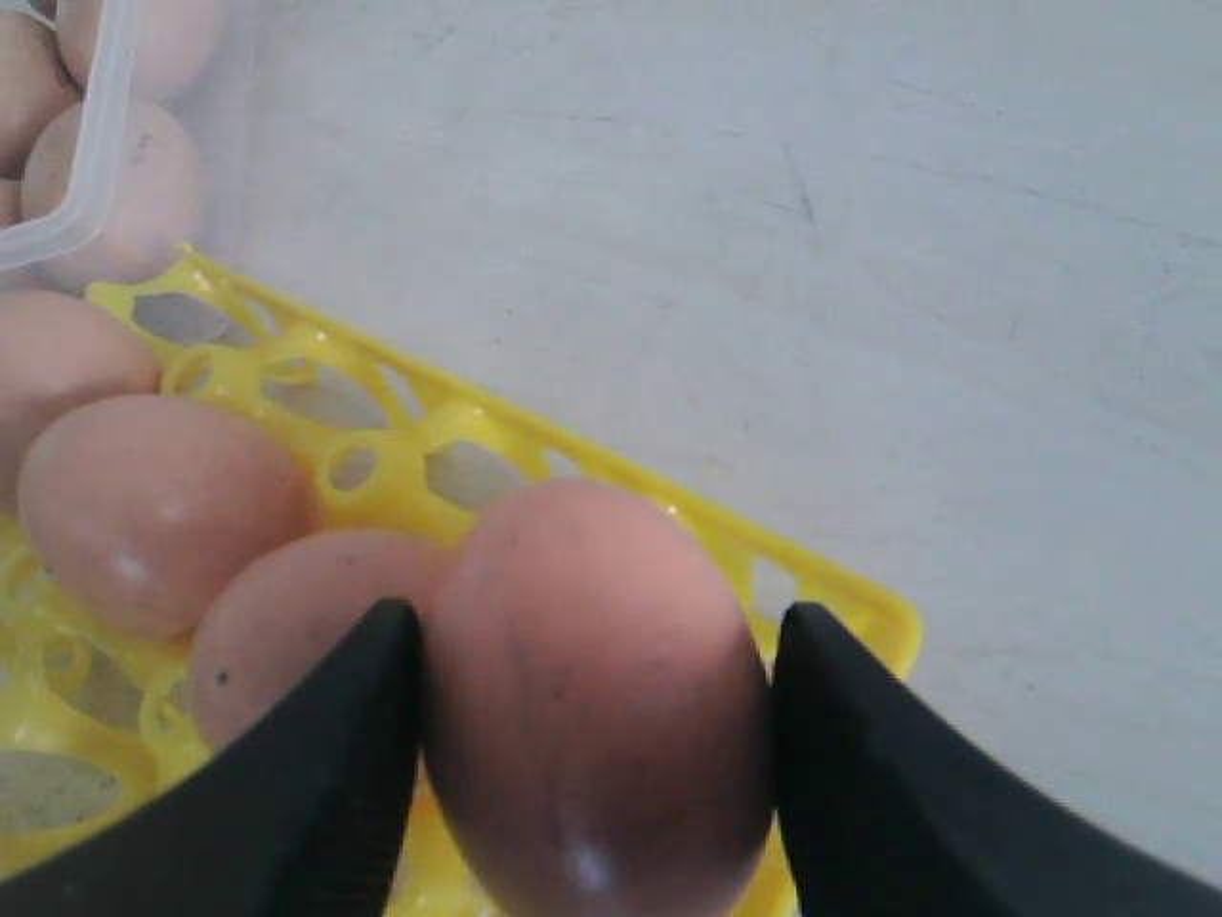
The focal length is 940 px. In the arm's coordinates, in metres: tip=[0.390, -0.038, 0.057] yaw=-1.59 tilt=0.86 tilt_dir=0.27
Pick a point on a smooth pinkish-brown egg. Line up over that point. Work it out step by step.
Smooth pinkish-brown egg: at (590, 554)
Where the gripper would land: (603, 670)
Error right in the image ≈ 0.003 m
Error up in the image ≈ 0.010 m
Image right, in the arm's axes = (cos(yaw), sin(yaw)) = (cos(-1.59), sin(-1.59)) = (-0.019, -1.000)
Image up, in the arm's axes = (-sin(yaw), cos(yaw)) = (1.000, -0.019)
Move = error right × image right + error up × image up = 0.003 × (-0.019, -1.000) + 0.010 × (1.000, -0.019) = (0.010, -0.003) m
New position = tip + move = (0.390, -0.038) + (0.010, -0.003) = (0.400, -0.041) m
Length of the move = √(0.010² + (-0.003)²) = 0.010 m
Lined up already (within 0.02 m)? 0.010 < 0.02, so yes
